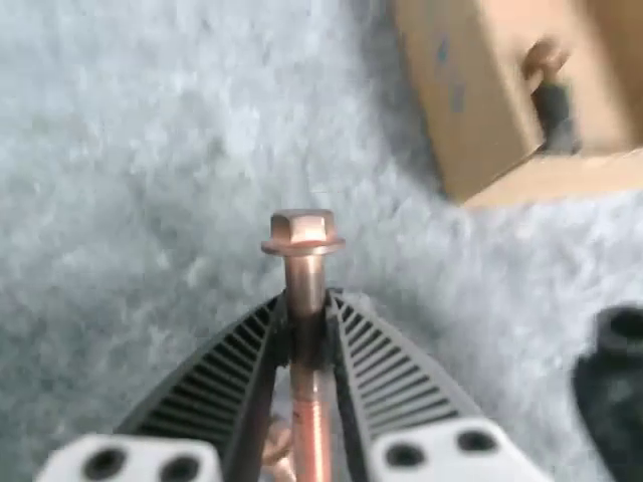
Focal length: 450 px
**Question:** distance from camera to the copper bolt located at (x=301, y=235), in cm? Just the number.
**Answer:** 10.6

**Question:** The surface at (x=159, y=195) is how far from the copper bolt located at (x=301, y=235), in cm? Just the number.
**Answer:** 7.9

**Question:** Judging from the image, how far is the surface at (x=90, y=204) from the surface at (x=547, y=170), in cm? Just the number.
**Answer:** 16.2

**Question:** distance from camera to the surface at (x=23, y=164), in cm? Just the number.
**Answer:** 15.3

